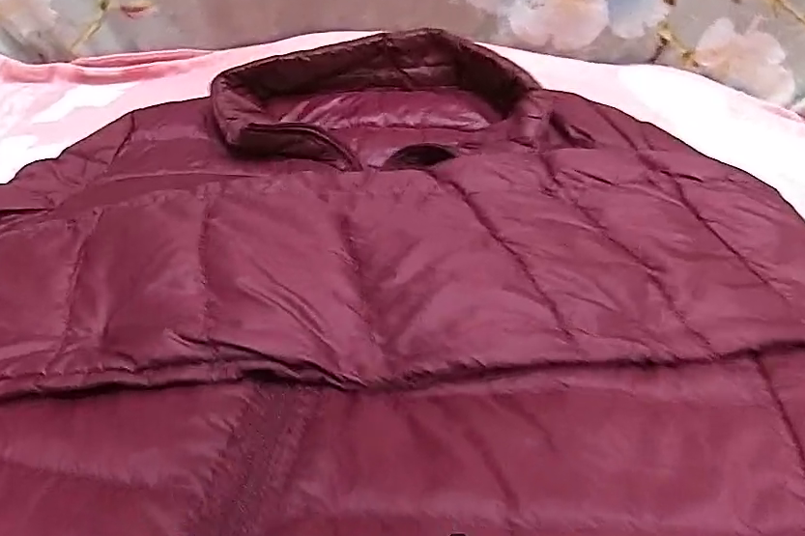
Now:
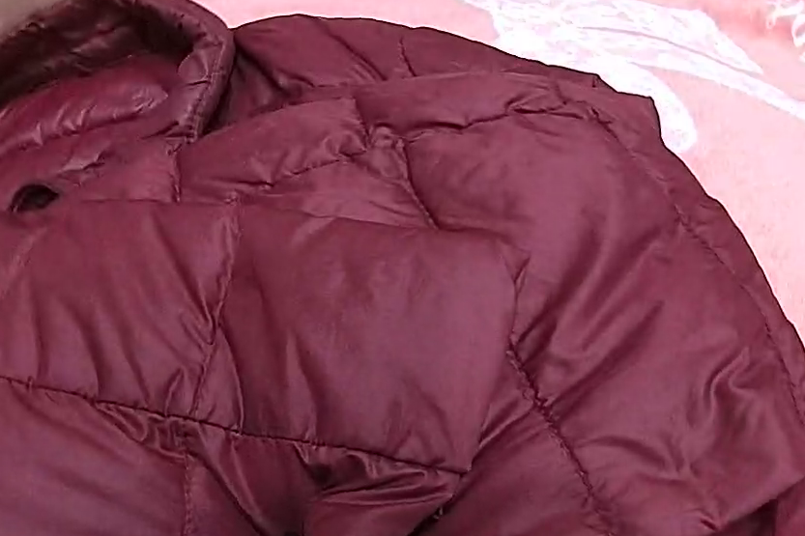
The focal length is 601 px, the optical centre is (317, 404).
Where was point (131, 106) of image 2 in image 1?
[460, 121]
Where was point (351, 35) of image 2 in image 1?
[608, 114]
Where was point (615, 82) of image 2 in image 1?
[755, 178]
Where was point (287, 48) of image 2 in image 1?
[571, 112]
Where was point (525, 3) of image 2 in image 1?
[693, 116]
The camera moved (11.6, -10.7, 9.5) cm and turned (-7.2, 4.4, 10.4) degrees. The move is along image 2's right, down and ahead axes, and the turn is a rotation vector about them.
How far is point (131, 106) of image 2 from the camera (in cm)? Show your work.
In image 1: (460, 121)
Lens distortion: too large to triangulate
Depth ≈ 24.8 cm
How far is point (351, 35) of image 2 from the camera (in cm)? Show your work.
In image 1: (608, 114)
Lens distortion: too large to triangulate
Depth ≈ 22.9 cm
